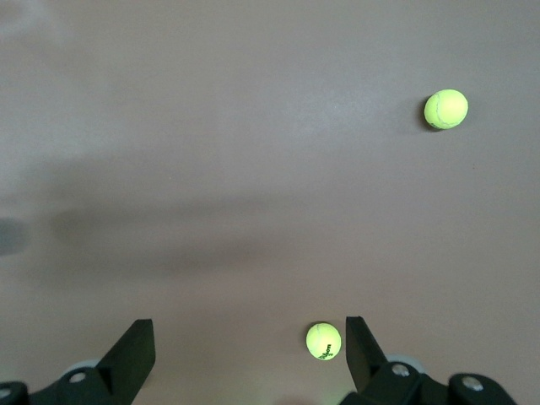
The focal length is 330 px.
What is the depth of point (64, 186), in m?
0.656
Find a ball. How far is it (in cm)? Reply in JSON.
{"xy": [447, 107], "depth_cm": 54.5}
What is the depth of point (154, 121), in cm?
62.6
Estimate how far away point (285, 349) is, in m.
0.697
